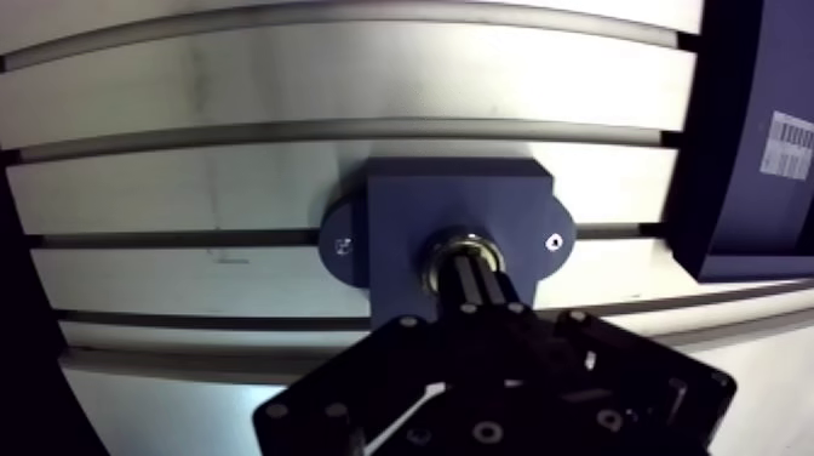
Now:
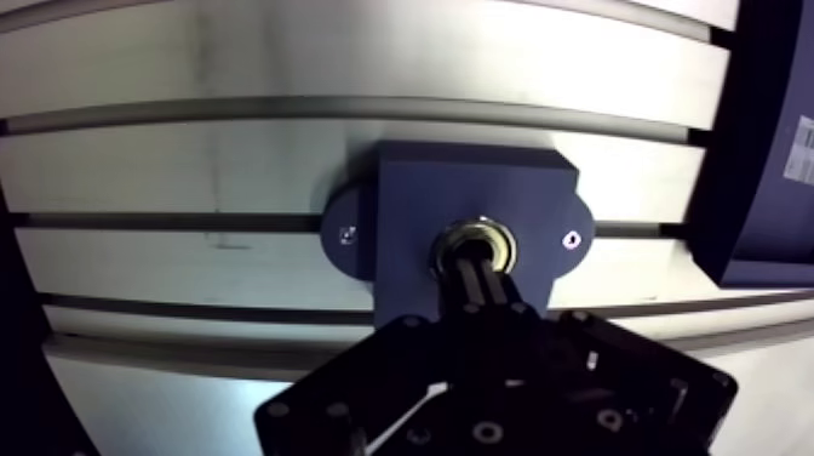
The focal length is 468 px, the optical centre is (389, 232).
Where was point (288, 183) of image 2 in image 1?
[285, 200]
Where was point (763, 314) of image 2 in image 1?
[750, 306]
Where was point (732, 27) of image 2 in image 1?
[697, 31]
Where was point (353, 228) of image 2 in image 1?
[348, 240]
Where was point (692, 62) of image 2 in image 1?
[659, 67]
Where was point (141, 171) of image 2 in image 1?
[148, 193]
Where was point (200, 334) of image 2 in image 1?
[207, 344]
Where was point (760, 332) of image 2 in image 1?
[747, 324]
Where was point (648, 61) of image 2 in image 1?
[618, 71]
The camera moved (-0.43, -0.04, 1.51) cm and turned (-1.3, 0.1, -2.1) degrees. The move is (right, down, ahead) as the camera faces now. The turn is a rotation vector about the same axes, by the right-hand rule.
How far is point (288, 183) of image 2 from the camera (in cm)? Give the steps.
Same point in image 1: (285, 200)
Lens distortion: small
Without the rotation = (285, 200) rotated by (1.3, -0.1, 2.1) degrees = (285, 185)
Parallax in x = 285 - 288 = -3 px, too small to triangulate
Depth ~ 18.5 cm
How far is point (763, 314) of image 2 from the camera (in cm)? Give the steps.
Same point in image 1: (750, 306)
Lens distortion: too large to triangulate
Depth ~ 24.2 cm
